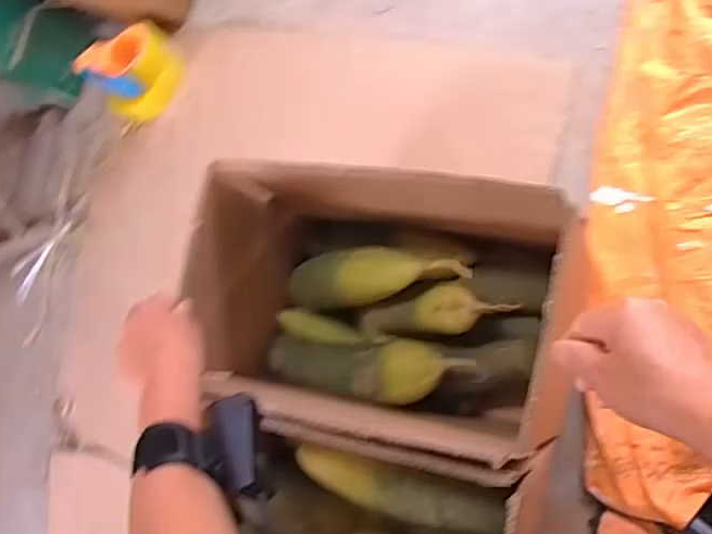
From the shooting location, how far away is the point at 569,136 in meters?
0.779

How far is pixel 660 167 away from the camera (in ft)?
2.335

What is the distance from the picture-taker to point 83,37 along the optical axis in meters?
1.137

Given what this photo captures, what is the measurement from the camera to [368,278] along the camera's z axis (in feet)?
2.087

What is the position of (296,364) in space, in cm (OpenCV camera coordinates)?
(-6.4, 9.9, 69.7)

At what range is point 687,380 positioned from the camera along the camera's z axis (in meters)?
0.317

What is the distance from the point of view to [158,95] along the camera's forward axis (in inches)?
41.02

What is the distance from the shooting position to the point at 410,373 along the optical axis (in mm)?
624

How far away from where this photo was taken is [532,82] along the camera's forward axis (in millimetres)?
790

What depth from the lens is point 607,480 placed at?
68.4cm

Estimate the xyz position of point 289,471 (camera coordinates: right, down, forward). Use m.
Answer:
(-0.078, 0.209, 0.683)

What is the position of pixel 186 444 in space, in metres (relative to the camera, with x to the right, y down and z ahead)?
(-0.120, 0.115, 0.435)
